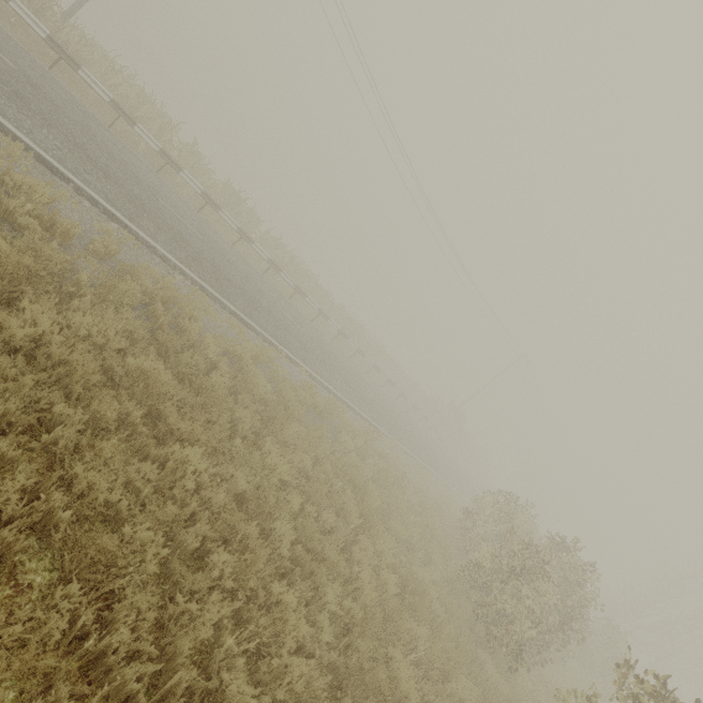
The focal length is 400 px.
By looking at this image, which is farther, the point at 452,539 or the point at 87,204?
the point at 452,539

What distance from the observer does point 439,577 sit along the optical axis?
400 inches

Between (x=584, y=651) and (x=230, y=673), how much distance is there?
24.0 meters

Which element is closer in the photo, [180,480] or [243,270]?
[180,480]

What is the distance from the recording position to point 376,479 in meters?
11.8

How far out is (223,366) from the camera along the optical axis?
803cm

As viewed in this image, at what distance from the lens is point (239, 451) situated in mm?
6590

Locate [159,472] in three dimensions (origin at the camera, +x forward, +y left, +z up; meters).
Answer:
(4.81, 2.35, -1.47)

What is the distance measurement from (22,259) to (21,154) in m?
4.70

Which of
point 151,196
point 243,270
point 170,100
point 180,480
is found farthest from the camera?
point 170,100

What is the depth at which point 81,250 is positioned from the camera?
7035mm

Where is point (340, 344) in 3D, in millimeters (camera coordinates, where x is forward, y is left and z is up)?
(26109, 702, 431)

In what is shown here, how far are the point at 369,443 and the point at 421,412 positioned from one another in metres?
17.8

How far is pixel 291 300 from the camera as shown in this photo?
72.0 ft

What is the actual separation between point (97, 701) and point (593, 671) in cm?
2291

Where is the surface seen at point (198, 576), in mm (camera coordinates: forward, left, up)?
(4306, 1675, -2462)

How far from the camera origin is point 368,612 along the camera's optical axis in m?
6.10

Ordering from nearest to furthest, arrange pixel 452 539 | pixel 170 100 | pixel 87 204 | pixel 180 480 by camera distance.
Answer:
pixel 180 480 → pixel 87 204 → pixel 452 539 → pixel 170 100

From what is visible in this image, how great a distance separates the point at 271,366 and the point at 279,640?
299 inches

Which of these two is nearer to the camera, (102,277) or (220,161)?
(102,277)
